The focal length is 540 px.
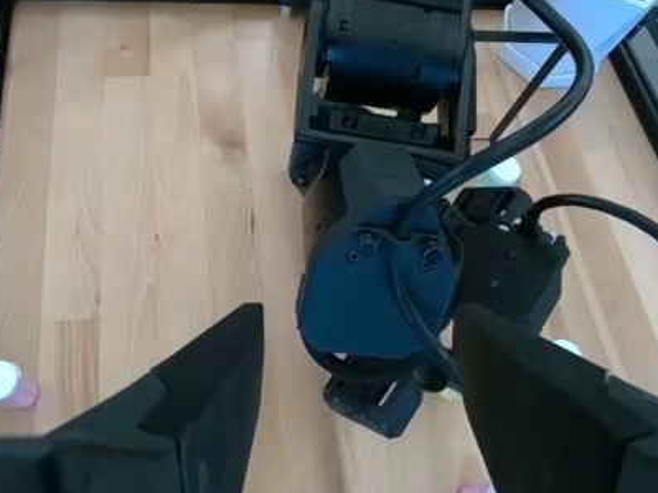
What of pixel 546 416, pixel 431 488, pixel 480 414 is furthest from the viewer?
pixel 431 488

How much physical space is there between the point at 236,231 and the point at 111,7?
0.313 m

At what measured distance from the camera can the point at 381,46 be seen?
0.236m

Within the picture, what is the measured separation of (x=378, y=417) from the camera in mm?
282

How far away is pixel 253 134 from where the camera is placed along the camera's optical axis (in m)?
0.549

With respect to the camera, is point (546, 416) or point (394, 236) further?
point (394, 236)

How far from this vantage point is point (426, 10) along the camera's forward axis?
0.787ft

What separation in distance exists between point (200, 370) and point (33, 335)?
0.422 meters

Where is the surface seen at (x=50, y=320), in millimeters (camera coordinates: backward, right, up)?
(-435, -232, -62)

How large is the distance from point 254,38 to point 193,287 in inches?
12.10

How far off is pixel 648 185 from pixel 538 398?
0.643m

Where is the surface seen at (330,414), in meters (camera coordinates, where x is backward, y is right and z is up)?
(-0.446, 0.001, -0.139)

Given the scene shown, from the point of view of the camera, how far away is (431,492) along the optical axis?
392mm

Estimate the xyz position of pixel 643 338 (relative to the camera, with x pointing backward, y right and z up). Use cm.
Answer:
(-53.4, 30.7, -9.0)

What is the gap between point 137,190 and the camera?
0.498m

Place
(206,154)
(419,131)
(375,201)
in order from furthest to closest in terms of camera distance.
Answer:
1. (206,154)
2. (419,131)
3. (375,201)

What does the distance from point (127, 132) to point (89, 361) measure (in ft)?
0.749

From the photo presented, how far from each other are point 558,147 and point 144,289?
0.476 meters

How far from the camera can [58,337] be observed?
43.0 centimetres

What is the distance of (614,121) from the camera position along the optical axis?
2.145ft

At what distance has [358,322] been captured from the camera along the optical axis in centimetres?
22.1

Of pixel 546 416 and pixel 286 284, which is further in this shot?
pixel 286 284

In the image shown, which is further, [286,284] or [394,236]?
[286,284]
